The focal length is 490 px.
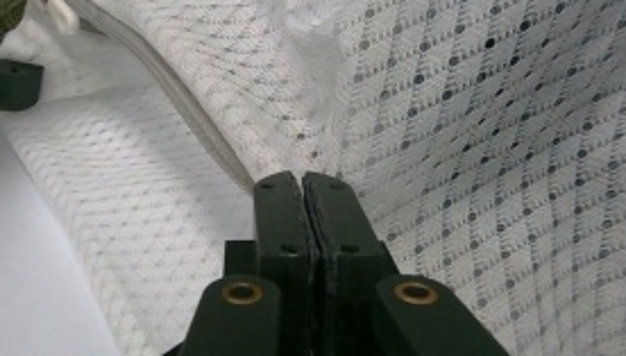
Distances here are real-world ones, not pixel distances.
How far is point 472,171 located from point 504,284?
0.112 ft

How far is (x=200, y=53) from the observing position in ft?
0.50

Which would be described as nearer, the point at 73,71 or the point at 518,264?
the point at 518,264

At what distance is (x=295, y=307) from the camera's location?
0.08 meters

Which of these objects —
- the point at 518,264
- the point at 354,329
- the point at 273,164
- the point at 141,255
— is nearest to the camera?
the point at 354,329

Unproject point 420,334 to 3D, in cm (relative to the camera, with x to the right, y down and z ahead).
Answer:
(1.3, 1.9, 6.2)

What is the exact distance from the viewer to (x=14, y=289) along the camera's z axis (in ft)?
0.59

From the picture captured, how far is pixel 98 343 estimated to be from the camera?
165 millimetres

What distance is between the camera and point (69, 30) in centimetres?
18.8

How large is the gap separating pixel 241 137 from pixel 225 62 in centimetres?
3.5

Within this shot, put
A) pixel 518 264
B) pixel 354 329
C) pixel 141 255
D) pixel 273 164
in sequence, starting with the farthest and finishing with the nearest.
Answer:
pixel 141 255, pixel 518 264, pixel 273 164, pixel 354 329

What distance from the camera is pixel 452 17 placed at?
125 millimetres

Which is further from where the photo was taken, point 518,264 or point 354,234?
point 518,264

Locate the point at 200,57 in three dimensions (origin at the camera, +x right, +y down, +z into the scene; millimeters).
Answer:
(-35, -37, 150)

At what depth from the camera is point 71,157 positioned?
20.7cm

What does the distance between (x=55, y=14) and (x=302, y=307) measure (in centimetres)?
16.9

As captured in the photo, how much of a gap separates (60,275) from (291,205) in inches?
5.23

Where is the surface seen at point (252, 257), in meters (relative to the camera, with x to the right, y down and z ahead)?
(-0.011, 0.014, 0.087)

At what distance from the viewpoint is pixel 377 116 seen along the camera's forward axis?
0.434 ft

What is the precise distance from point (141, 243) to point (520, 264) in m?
0.13

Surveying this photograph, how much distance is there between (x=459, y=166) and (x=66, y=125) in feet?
0.56

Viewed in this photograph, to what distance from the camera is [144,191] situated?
0.20 m

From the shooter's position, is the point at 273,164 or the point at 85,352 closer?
the point at 273,164
